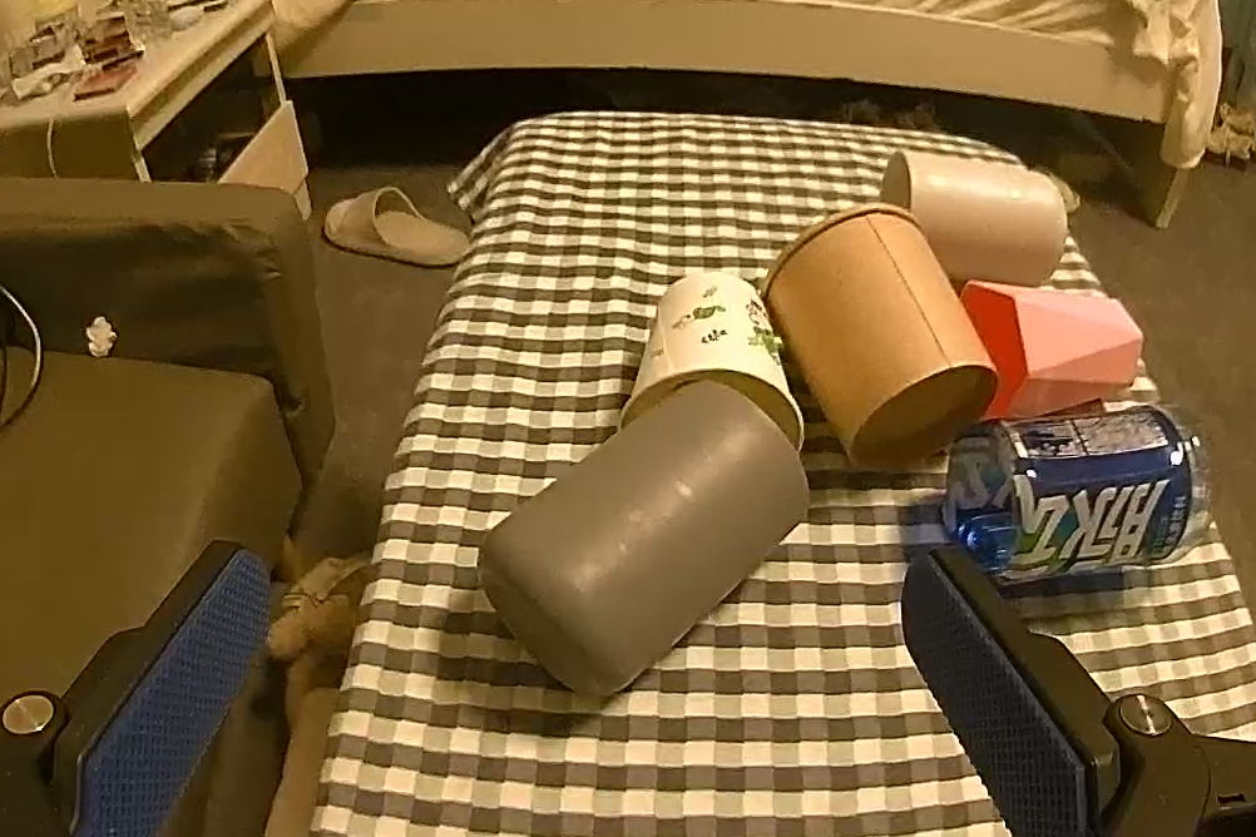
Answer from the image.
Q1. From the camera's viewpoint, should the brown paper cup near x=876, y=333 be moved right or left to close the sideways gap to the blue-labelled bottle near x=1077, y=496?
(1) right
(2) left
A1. (1)

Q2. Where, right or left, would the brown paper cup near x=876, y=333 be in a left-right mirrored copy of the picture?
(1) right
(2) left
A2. (2)

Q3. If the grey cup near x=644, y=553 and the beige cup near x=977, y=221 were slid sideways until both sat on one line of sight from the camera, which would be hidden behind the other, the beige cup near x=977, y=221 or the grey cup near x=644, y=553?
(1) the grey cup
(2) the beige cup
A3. (2)

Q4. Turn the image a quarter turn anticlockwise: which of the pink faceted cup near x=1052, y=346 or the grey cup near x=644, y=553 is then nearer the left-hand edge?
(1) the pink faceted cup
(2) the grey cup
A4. (1)

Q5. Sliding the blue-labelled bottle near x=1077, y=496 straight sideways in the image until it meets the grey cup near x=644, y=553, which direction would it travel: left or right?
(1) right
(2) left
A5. (2)

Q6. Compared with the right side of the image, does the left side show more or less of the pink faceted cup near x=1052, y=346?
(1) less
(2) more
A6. (1)

